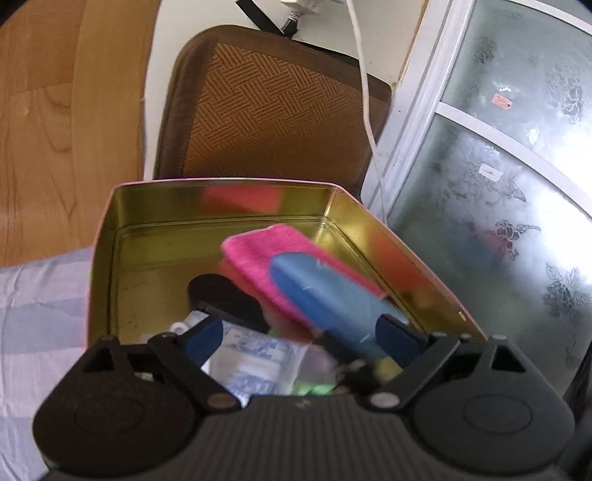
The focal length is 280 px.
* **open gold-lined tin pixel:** 155,207
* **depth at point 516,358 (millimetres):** 68
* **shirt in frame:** No.
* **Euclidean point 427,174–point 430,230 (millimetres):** 96
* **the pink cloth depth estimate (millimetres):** 277
